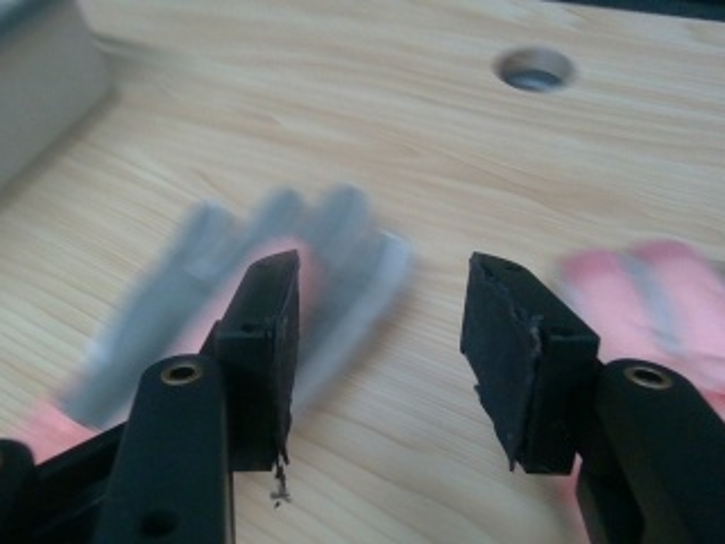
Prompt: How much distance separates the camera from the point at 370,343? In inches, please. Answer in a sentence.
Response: The depth is 9 in.

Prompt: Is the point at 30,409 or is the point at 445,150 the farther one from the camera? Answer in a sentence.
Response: I'd go with the point at 445,150.

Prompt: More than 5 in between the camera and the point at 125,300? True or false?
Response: true

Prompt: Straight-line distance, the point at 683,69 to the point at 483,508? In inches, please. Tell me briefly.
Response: approx 12 in

